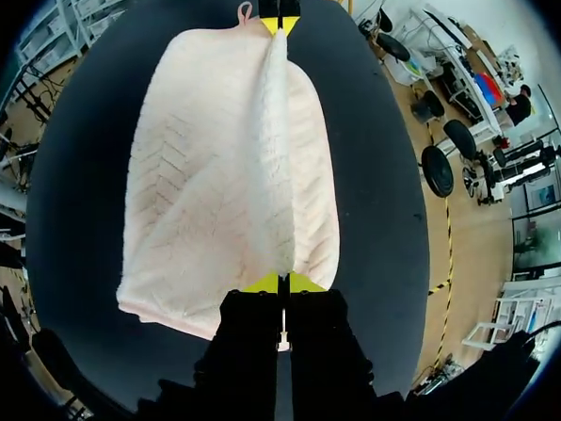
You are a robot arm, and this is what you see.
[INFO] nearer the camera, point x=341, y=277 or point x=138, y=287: point x=138, y=287
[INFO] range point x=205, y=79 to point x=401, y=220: 30.9 centimetres
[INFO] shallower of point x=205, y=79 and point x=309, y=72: point x=205, y=79
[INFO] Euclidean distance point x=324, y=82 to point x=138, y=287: 35.1 centimetres
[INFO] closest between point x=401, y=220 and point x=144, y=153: point x=144, y=153
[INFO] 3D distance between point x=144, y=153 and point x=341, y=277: 25.3 centimetres
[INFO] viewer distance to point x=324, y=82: 25.2 centimetres
